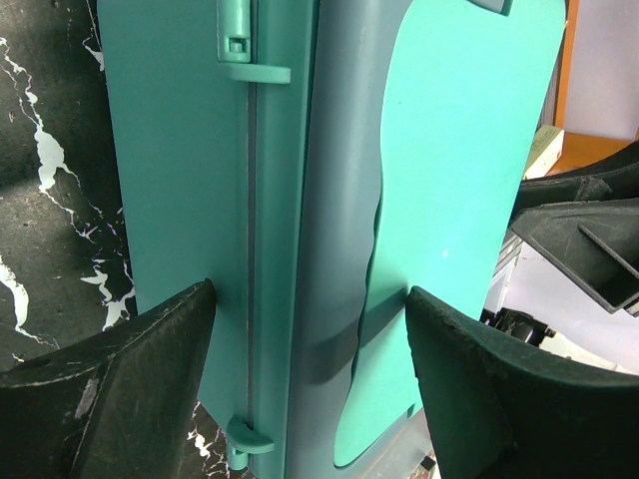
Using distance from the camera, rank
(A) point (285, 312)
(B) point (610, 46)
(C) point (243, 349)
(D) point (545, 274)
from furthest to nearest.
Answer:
(D) point (545, 274) > (B) point (610, 46) > (C) point (243, 349) > (A) point (285, 312)

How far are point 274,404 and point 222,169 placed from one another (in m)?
0.080

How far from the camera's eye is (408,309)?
13.8 centimetres

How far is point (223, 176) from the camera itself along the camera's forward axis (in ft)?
0.382

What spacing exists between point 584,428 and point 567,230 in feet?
0.598

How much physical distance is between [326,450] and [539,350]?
0.299ft

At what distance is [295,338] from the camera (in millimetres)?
116

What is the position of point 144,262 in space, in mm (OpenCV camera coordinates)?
(-82, 10, 191)

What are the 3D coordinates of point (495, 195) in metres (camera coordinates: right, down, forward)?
(0.082, -0.021, 0.174)

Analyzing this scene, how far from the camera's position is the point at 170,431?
4.12 inches

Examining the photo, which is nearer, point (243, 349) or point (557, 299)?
point (243, 349)

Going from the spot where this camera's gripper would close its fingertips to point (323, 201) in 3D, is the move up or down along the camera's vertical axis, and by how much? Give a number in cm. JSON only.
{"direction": "up", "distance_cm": 2.9}

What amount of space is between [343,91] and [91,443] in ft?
0.279

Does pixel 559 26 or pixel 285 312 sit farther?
pixel 559 26

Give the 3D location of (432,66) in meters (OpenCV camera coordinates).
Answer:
(0.032, -0.047, 0.105)

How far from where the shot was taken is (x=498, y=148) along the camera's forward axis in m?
0.157

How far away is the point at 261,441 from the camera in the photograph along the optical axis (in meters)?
0.144

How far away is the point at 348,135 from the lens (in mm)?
92

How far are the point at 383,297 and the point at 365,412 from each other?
55mm

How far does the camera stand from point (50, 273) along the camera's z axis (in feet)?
0.656

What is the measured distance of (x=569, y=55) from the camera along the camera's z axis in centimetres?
58.3

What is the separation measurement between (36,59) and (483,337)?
0.203 meters

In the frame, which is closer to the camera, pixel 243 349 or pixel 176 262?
pixel 243 349

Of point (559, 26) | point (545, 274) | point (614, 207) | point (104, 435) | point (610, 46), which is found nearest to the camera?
point (104, 435)

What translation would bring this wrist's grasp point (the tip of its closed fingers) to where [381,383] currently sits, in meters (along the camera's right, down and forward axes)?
(0.030, 0.038, 0.007)

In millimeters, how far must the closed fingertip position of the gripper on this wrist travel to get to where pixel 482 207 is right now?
84

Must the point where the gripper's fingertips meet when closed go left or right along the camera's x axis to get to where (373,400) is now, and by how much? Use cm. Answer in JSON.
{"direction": "right", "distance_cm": 2.7}
